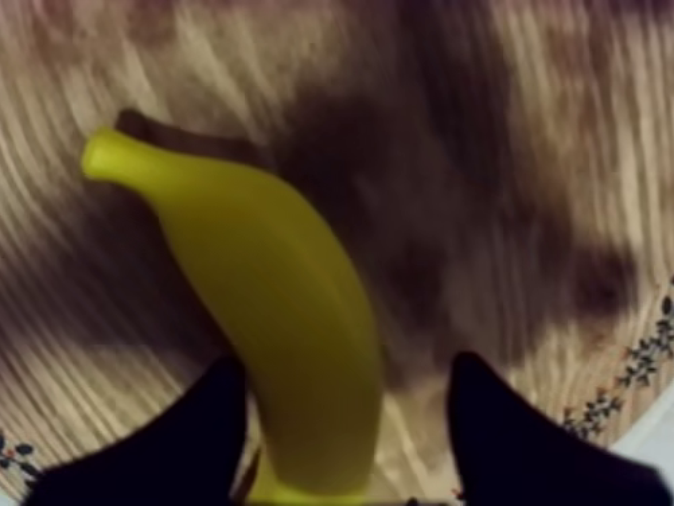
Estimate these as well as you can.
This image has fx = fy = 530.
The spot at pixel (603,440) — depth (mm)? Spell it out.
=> One hundred sixty-three millimetres.
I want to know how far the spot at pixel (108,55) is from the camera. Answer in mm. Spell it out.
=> One hundred six millimetres.
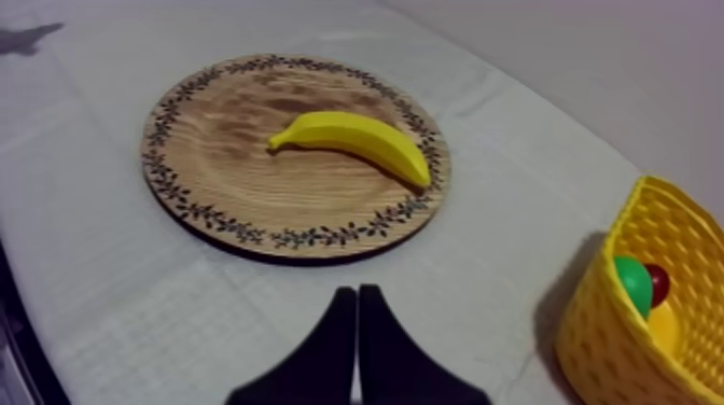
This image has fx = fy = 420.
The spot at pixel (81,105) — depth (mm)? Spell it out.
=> Three hundred sixty-three millimetres.
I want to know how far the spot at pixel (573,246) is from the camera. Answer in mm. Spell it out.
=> Three hundred ninety-four millimetres.
